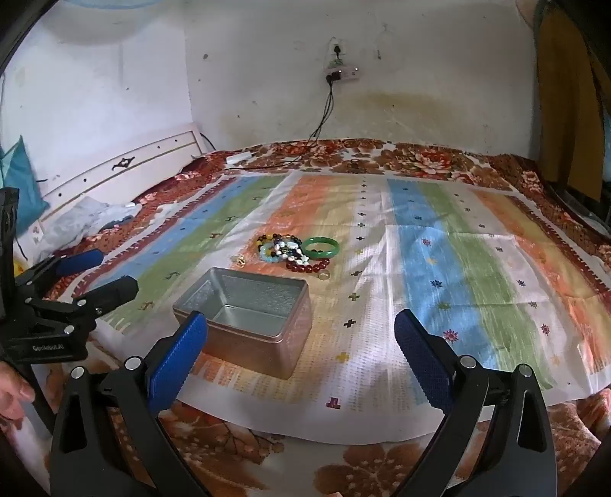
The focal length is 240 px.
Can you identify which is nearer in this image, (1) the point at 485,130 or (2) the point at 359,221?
(2) the point at 359,221

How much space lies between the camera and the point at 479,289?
1.009 feet

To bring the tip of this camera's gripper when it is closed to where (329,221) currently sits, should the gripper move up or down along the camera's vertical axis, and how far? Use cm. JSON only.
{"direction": "up", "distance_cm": 10.6}

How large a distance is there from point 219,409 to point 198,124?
160.8 cm

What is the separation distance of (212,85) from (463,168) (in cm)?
147.2

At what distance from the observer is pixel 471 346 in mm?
225

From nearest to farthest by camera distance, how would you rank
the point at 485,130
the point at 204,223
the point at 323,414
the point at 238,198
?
the point at 323,414, the point at 204,223, the point at 238,198, the point at 485,130

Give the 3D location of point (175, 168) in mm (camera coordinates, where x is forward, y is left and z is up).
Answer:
(1142, 740, 468)

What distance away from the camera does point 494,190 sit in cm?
71.3

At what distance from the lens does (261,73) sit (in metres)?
1.024

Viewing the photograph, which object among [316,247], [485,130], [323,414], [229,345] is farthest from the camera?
[485,130]

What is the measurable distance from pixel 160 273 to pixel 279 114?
3.585 ft

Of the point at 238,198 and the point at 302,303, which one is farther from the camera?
the point at 238,198

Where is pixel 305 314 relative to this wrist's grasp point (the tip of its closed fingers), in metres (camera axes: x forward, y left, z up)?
(0.129, 0.000, -0.035)

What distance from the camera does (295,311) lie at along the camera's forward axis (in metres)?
0.228

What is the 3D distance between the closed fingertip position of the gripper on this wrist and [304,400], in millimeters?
132

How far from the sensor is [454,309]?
286 millimetres

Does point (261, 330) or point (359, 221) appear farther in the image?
point (359, 221)

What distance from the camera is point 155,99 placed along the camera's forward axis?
95.0 centimetres

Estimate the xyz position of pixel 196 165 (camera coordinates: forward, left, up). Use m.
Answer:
(1.165, 0.612, 0.478)

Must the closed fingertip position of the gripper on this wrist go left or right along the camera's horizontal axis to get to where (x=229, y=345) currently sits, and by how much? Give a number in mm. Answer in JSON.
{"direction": "left", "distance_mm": 79}

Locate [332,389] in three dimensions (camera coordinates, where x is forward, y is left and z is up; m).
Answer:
(0.205, -0.028, -0.140)

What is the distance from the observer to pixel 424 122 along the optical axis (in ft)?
3.100

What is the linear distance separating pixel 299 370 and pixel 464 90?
1350mm

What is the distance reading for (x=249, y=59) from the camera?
983mm

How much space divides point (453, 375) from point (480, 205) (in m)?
0.765

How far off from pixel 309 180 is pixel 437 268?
57.4 cm
